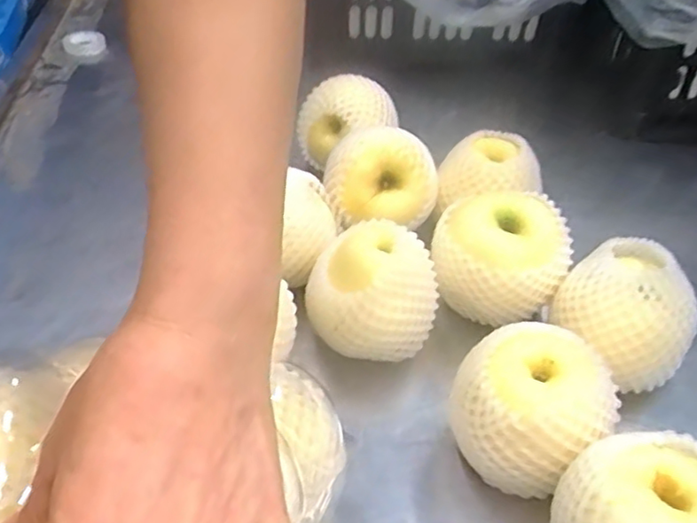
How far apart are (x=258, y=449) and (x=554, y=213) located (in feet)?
1.065

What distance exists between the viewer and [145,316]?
0.195m

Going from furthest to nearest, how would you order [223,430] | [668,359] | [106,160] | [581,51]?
[581,51]
[106,160]
[668,359]
[223,430]

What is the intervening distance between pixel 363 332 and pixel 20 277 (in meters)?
0.304

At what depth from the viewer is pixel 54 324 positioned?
48.5cm

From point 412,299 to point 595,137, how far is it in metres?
0.408

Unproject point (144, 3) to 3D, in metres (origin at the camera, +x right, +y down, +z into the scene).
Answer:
(-0.076, -0.097, 0.235)

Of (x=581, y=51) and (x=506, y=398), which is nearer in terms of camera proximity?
(x=506, y=398)

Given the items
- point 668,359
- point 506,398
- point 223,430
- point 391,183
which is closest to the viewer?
point 223,430

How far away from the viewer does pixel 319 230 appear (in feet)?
1.647

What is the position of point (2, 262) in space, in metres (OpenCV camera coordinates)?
(-0.300, 0.001, 0.542)

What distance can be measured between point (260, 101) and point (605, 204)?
50.5 centimetres

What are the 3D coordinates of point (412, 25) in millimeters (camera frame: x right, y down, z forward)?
(83, -304, 806)

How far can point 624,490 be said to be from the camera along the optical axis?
0.308 m

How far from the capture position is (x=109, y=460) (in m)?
0.181

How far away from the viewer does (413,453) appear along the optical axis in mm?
416

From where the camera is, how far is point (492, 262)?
17.70 inches

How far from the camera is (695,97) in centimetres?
68.7

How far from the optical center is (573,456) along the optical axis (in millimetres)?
349

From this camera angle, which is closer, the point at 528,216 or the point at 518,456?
the point at 518,456

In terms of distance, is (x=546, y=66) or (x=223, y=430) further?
(x=546, y=66)

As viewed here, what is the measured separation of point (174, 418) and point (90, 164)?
1.742 ft

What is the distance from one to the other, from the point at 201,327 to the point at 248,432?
4.1 cm
